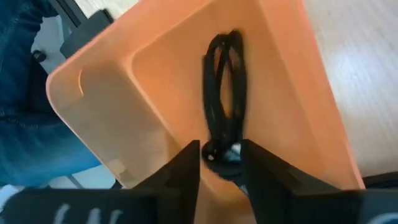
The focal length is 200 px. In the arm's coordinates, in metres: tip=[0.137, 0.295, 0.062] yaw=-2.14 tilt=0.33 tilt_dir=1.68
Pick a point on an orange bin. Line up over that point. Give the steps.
Orange bin: at (156, 93)
Going straight down, the gripper lands at: (231, 104)
Error right in the image ≈ -0.064 m
Error up in the image ≈ -0.003 m
Image right, in the arm's axes = (cos(yaw), sin(yaw)) = (cos(-2.14), sin(-2.14)) = (-0.539, -0.842)
Image up, in the arm's axes = (-sin(yaw), cos(yaw)) = (0.842, -0.539)
Move = error right × image right + error up × image up = -0.064 × (-0.539, -0.842) + (-0.003) × (0.842, -0.539) = (0.032, 0.056) m
Target = tip + move = (0.137, 0.295) + (0.032, 0.056) = (0.169, 0.351) m
Distance to move = √(0.032² + 0.056²) = 0.064 m
Lined up before the move (within 0.02 m)? 0.064 ≥ 0.02, so no
